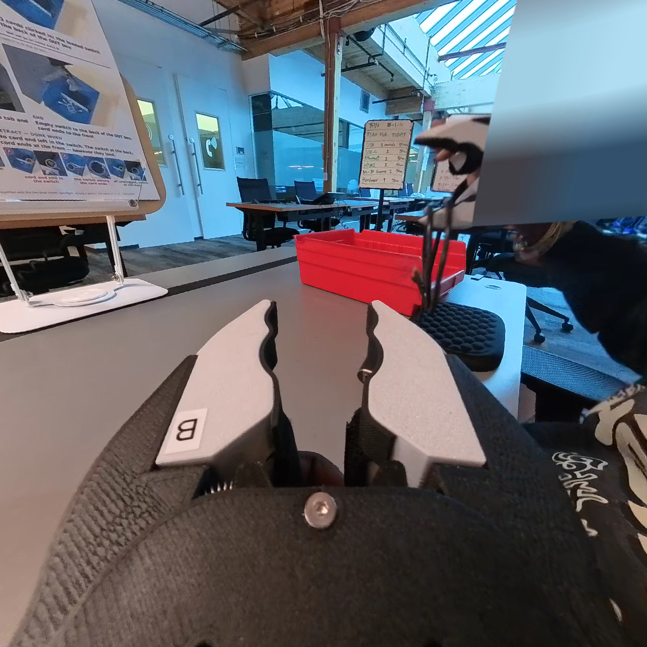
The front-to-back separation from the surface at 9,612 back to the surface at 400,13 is 326.0 cm.
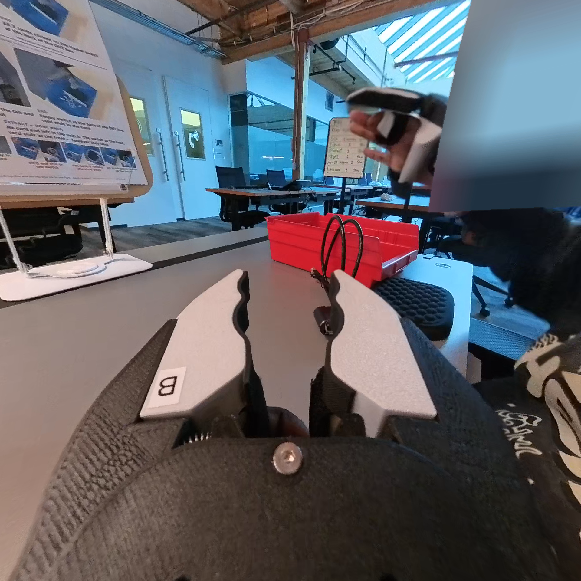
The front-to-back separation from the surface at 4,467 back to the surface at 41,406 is 4.3 cm.
